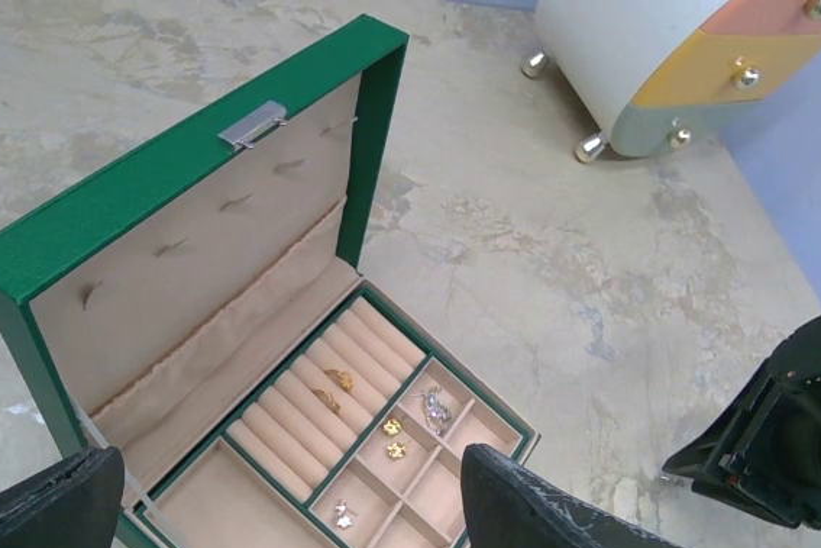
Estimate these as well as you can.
end effector lateral offset to the jewelry at pixel [393, 426]	5.5 cm to the right
the jewelry at pixel [393, 426] approach depth from the fingertips	16.0 cm
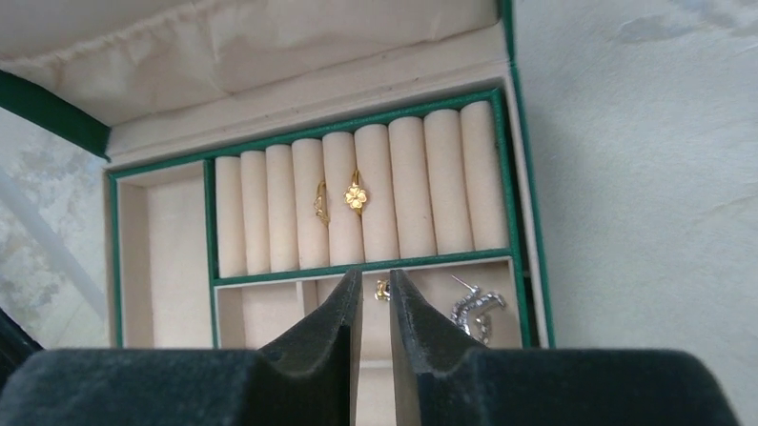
end effector lateral offset to the silver earring at pixel [473, 307]	4.2 cm to the right
the silver earring at pixel [473, 307] approach depth from the fingertips	0.6 cm
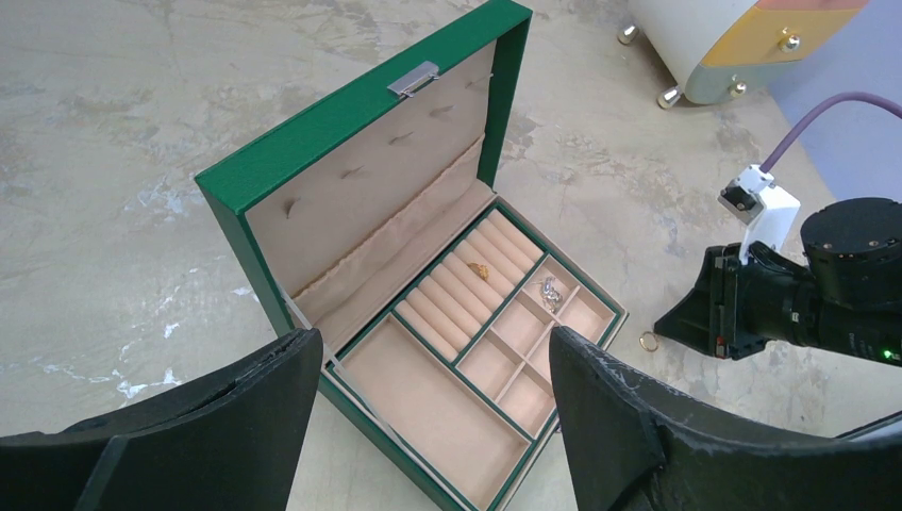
end effector lateral offset to the green box at pixel [352, 111]	4.2 cm to the left
the green box at pixel [352, 111] approach depth from the fingertips	11.8 cm
